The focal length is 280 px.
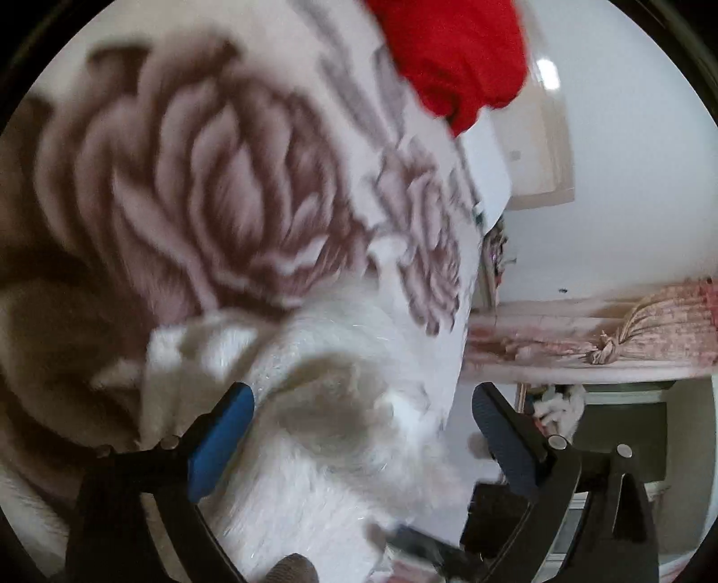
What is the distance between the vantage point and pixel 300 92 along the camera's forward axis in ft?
0.70

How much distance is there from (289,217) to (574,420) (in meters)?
1.95

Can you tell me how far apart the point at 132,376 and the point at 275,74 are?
26.9 cm

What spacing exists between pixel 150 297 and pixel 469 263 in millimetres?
866

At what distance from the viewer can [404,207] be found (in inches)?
16.66

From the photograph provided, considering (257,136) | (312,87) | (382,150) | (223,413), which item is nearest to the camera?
(223,413)

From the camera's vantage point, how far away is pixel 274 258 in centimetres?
20.9

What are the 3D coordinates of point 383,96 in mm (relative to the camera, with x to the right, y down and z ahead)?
(39, -343, 365)

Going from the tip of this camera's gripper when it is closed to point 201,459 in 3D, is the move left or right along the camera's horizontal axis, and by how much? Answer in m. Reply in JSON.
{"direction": "left", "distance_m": 0.045}

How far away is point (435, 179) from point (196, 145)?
53.9 centimetres

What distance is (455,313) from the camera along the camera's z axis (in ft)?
2.22

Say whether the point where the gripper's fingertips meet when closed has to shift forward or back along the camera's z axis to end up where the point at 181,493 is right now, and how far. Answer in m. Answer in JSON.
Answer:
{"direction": "back", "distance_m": 0.087}

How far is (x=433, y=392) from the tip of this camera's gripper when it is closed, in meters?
0.47

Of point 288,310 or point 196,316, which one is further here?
point 288,310

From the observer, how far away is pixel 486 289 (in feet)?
4.55

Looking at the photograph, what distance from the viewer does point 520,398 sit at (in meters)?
1.22

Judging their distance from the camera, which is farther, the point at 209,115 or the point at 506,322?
the point at 506,322

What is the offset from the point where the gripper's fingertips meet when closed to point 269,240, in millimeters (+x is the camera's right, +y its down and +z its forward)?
(-71, -83, 73)

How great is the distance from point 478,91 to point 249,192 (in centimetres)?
76.7

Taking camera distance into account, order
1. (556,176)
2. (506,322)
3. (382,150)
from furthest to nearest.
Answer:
(506,322) → (556,176) → (382,150)

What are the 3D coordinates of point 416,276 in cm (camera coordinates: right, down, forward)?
(9.4, -4.2, 45.8)

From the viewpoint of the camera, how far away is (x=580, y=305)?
1.28 metres

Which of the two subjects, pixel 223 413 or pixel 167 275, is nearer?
pixel 223 413

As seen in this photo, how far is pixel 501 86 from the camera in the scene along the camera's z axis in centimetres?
61.2

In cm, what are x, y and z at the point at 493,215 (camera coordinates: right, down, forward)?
(55.5, -36.1, 101.4)

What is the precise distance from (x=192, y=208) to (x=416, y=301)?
0.38m

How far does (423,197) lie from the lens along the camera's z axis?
502 millimetres
